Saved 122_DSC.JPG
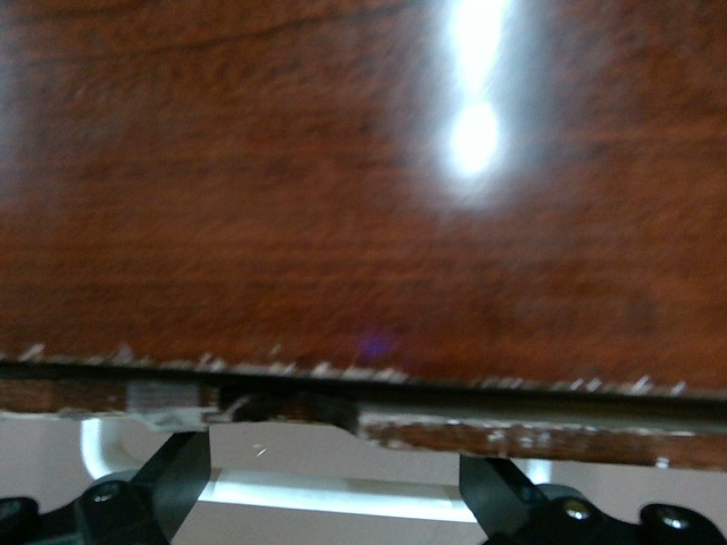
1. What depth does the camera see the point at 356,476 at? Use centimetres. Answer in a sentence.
Its depth is about 30.2 cm.
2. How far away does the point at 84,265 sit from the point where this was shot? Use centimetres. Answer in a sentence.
Its depth is about 10.5 cm.
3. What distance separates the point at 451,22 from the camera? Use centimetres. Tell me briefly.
About 10.3 cm from the camera.
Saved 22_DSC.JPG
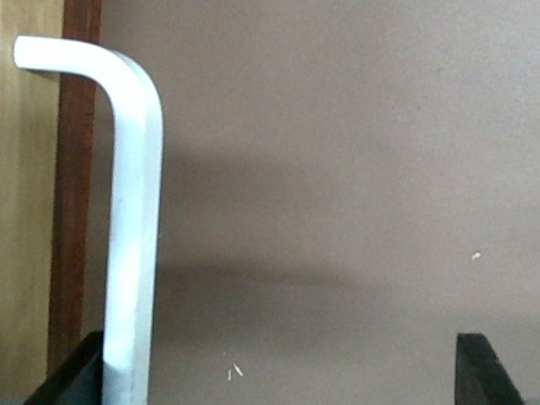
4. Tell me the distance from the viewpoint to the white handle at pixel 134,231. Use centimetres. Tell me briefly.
Looks like 13.4 cm.
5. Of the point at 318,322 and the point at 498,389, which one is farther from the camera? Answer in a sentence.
The more distant is the point at 318,322.
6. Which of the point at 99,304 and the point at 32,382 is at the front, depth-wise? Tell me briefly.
Going with the point at 32,382.
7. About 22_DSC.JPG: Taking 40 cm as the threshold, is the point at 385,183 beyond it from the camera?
nope
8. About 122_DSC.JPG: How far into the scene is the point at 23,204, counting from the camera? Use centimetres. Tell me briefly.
Looks like 10.8 cm.
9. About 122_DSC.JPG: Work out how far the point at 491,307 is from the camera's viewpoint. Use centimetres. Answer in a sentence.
The depth is 9.7 cm.
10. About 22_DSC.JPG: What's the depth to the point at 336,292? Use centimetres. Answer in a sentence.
The point at 336,292 sits about 28.5 cm away.
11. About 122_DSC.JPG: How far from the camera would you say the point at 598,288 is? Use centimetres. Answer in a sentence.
Its depth is about 9.6 cm.
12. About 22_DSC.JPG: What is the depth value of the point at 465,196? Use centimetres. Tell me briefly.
Somewhere near 26.6 cm.
